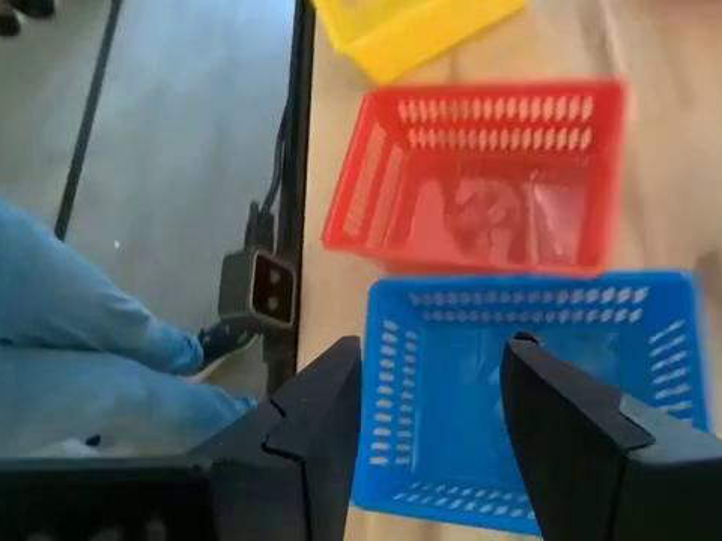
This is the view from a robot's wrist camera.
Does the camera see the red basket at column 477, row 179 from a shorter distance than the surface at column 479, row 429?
no

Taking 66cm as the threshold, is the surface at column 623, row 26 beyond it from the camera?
no

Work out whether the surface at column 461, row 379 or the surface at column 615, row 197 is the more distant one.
surface at column 461, row 379

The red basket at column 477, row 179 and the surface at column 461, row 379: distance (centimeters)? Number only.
13.2

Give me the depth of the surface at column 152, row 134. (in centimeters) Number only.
176.5

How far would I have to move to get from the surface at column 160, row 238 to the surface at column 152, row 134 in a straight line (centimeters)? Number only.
44.3

